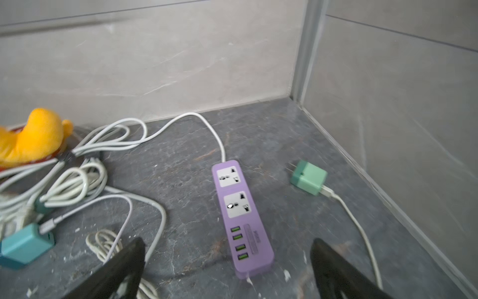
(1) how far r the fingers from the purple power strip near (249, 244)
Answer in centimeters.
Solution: 13.2 cm
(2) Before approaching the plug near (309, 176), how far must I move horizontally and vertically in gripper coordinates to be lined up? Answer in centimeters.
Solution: 12.9 cm to the right / 7.2 cm down
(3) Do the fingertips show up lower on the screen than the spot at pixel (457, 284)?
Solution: no
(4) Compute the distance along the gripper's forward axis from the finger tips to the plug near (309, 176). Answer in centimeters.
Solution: 16.9 cm
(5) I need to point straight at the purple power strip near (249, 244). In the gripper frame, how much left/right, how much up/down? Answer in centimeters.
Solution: 2.3 cm to the right / 10.5 cm down
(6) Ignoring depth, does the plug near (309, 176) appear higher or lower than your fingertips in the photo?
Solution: higher
